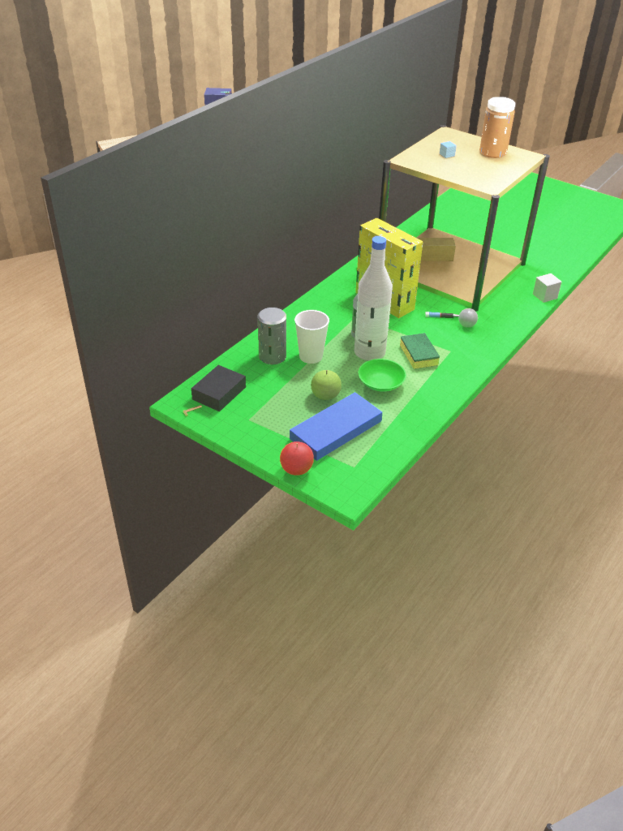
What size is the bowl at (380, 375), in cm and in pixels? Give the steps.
True size ≈ 10.7 cm
Endpoints: (358, 375), (406, 375)
Apparent size = 406 − 358 = 48 px
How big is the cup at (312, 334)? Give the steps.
True size ≈ 12.3 cm
Endpoints: (312, 310), (312, 363)
Apparent size = 363 − 310 = 53 px
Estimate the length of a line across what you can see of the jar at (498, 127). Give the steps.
True size ≈ 6.7 cm
Endpoints: (483, 125), (510, 129)
Apparent size = √((510 − 483)² + (129 − 125)²) = 27 px
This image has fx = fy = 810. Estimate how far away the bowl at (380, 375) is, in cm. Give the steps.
Distance = focal length × true size / apparent size = 810 × 10.7 / 48 = 180.6 cm
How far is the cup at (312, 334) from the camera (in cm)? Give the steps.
Distance = focal length × true size / apparent size = 810 × 12.3 / 53 = 188.0 cm
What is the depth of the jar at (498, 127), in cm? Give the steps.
Distance = focal length × true size / apparent size = 810 × 6.7 / 27 = 201.0 cm
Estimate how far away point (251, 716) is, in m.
2.24
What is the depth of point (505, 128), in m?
1.99
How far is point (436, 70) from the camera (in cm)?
260.9
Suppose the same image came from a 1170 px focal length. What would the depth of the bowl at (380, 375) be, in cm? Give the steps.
Distance = focal length × true size / apparent size = 1170 × 10.7 / 48 = 260.8 cm
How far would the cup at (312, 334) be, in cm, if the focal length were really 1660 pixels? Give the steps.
Distance = focal length × true size / apparent size = 1660 × 12.3 / 53 = 385.2 cm
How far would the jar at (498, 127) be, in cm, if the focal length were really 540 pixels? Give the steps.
Distance = focal length × true size / apparent size = 540 × 6.7 / 27 = 134.0 cm
